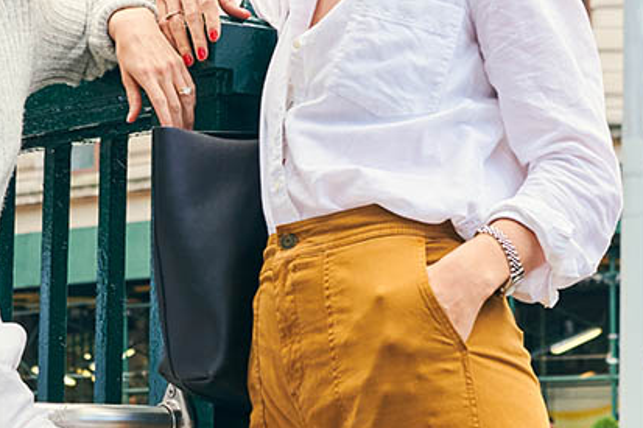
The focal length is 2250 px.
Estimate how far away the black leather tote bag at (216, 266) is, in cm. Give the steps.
Edges: (209, 134), (209, 402)
True span: about 37.7 cm
Span in pixels = 402 - 134 = 268 px
Distance = focal length * true span / span in pixels = 2250 * 37.7 / 268 = 316.5 cm
